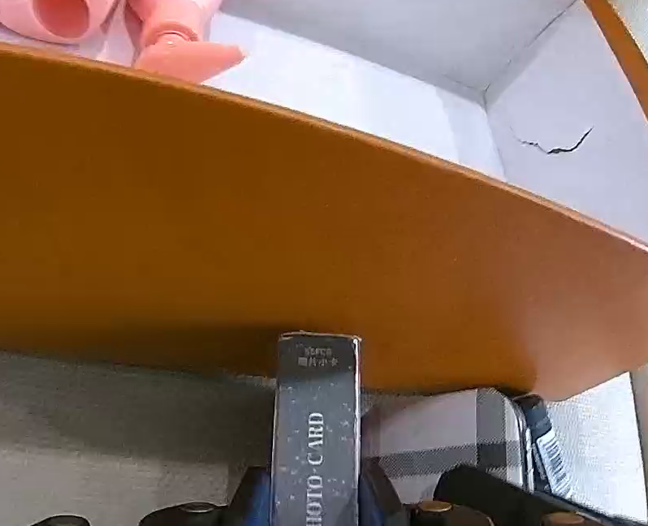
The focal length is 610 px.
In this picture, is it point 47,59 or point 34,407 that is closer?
point 47,59

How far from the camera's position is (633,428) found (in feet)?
1.111

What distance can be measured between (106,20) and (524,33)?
11.31 inches

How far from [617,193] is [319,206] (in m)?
0.253

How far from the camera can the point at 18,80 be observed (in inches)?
3.76

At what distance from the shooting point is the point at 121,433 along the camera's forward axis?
191 millimetres

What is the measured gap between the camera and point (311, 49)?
0.362 meters

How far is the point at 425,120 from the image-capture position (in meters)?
0.386

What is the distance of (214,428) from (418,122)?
9.80 inches

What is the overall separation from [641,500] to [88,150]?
1.165ft

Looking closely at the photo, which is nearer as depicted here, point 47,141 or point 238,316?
point 47,141

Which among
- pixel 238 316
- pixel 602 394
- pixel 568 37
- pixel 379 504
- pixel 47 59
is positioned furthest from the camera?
pixel 568 37

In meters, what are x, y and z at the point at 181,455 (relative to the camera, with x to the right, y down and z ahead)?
(-0.050, 0.066, 0.197)

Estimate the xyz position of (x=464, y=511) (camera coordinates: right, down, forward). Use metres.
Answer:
(0.025, 0.043, 0.097)

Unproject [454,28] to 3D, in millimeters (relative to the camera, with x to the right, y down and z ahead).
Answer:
(91, -169, 401)

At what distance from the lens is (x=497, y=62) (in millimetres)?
424

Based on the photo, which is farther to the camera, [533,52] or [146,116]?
[533,52]

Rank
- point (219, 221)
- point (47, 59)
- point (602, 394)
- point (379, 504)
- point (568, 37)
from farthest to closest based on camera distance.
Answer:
point (568, 37)
point (602, 394)
point (219, 221)
point (379, 504)
point (47, 59)

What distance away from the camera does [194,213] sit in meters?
0.134

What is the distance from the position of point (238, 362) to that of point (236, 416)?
0.88 inches

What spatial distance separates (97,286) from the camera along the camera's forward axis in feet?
0.510

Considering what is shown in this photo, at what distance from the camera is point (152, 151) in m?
0.116

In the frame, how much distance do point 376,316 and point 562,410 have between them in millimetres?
181
